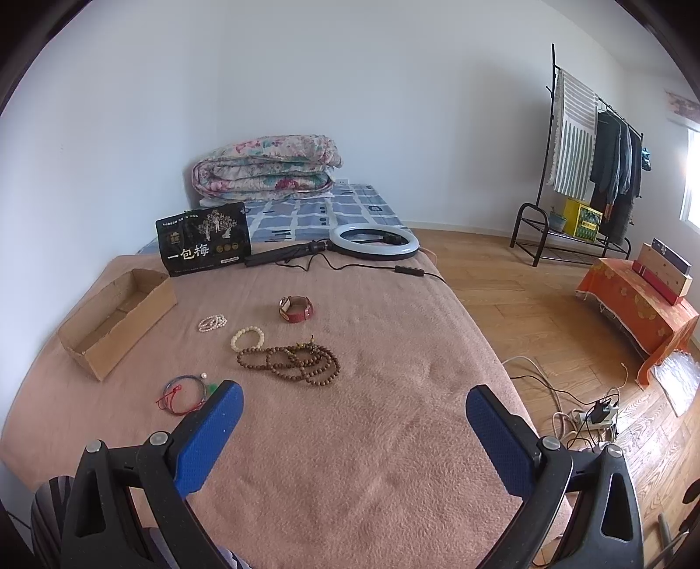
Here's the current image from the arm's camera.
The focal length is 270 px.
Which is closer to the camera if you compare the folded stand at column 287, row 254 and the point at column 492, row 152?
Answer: the folded stand at column 287, row 254
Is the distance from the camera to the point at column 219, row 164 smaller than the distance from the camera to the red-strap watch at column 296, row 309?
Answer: No.
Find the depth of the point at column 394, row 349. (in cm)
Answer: 40.7 cm.
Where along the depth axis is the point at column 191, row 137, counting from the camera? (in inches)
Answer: Maybe 39.9 in.
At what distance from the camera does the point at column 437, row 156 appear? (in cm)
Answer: That's 156.9 cm.
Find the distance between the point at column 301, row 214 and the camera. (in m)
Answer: The depth is 1.023 m.
